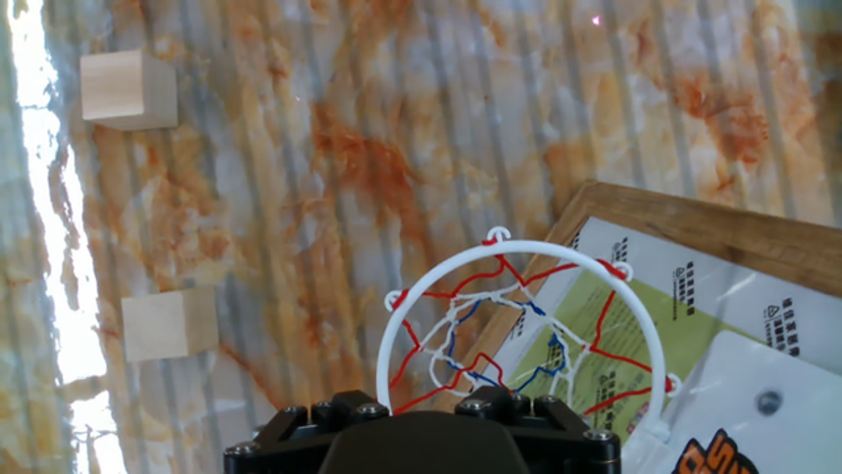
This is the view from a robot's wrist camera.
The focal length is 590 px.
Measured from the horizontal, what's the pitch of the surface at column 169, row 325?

around 1°

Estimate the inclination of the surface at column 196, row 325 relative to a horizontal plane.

around 88°

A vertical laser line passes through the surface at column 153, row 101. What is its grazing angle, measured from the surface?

around 3°

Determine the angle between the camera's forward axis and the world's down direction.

around 8°

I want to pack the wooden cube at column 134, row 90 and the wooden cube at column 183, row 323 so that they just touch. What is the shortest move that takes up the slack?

around 15.6cm

